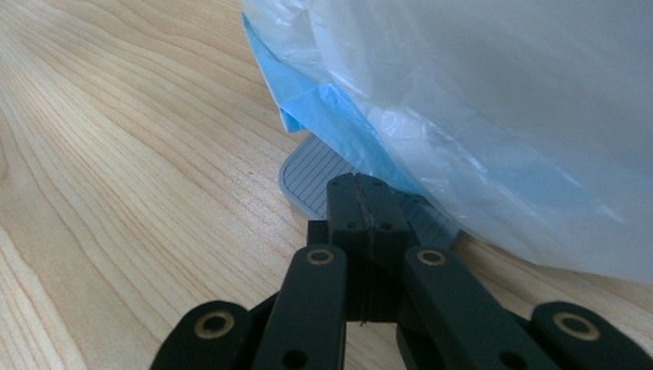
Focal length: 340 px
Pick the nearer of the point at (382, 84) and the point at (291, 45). the point at (382, 84)
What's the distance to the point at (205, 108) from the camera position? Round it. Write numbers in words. eighteen centimetres
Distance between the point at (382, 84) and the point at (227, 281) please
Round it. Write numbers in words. nine centimetres
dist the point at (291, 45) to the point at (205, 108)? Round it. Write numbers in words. nine centimetres
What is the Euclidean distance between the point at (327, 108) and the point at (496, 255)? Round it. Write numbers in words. eight centimetres
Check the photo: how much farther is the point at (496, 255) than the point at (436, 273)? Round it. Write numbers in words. five centimetres
